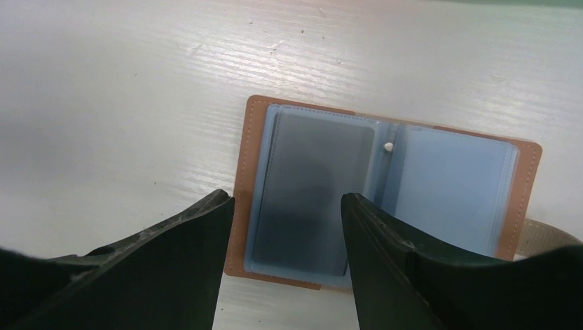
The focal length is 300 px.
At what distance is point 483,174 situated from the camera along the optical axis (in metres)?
0.165

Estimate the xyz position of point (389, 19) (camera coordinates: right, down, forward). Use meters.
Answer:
(0.052, -0.077, 0.159)

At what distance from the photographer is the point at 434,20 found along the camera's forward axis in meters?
0.157

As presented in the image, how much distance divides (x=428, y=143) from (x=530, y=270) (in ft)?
0.448

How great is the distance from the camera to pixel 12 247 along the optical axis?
18.8 cm

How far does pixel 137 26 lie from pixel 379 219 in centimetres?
16.3

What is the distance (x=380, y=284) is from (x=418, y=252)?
0.069 ft

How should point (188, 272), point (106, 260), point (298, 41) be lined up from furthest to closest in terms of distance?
point (298, 41), point (188, 272), point (106, 260)

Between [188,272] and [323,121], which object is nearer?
[188,272]

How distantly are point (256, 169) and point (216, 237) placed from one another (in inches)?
2.29

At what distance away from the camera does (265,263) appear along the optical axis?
177 mm

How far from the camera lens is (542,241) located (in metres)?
0.168

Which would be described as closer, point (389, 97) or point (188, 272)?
point (188, 272)

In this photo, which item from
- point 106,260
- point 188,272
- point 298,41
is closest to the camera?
point 106,260

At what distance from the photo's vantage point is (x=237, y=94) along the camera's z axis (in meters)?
0.168

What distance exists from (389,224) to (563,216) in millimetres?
138

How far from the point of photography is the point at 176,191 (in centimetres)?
17.8

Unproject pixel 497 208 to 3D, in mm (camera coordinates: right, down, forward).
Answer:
(115, 24, 167)

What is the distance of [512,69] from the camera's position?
0.158m

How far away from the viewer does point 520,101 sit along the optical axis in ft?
0.526

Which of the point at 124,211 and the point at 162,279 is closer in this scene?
the point at 162,279

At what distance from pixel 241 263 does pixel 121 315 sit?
0.125 m

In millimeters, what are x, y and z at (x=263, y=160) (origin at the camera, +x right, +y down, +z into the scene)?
(-16, -2, 170)
